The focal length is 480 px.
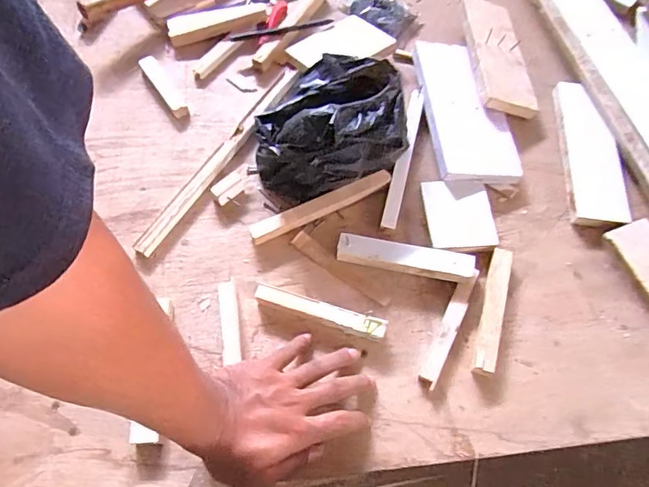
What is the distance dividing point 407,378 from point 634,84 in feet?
1.65

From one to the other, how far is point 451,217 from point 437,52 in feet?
0.80

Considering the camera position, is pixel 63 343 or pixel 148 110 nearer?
pixel 63 343

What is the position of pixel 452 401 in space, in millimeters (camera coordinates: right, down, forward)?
(128, 159, 482)

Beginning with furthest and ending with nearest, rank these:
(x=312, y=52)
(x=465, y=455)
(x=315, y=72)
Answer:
(x=312, y=52) > (x=315, y=72) > (x=465, y=455)

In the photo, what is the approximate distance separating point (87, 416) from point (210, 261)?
0.20 metres

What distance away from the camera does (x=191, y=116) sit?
2.060ft

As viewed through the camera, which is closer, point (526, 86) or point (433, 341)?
point (433, 341)

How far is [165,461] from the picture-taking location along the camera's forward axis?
1.498ft

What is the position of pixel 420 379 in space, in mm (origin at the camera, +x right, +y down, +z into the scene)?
(98, 140, 492)

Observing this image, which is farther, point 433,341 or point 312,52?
point 312,52

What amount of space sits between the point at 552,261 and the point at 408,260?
170 mm

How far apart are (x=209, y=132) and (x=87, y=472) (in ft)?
1.32

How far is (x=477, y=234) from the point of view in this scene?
0.55 meters

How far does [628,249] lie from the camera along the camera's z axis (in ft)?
1.76

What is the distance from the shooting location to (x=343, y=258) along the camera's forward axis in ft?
1.79

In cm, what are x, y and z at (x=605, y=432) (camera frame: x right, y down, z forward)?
(27.5, 18.5, 46.9)

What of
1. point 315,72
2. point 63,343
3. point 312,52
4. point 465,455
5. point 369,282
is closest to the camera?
point 63,343

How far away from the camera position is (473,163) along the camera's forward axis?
1.876ft

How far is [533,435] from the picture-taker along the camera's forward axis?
467 mm

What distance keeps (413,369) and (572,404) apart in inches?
6.31

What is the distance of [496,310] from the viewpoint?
20.18 inches

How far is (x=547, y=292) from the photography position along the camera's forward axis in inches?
20.96
